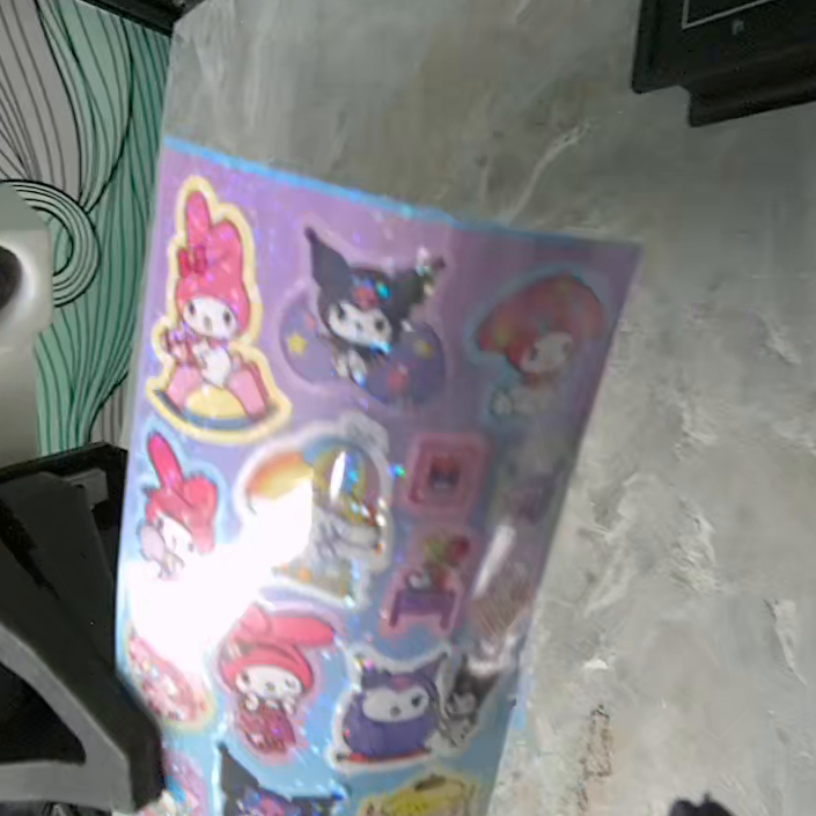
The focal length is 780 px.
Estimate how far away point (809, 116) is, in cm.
27.0
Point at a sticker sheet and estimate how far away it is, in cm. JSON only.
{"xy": [369, 364], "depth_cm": 10.2}
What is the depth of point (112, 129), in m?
0.807
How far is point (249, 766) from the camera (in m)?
0.134
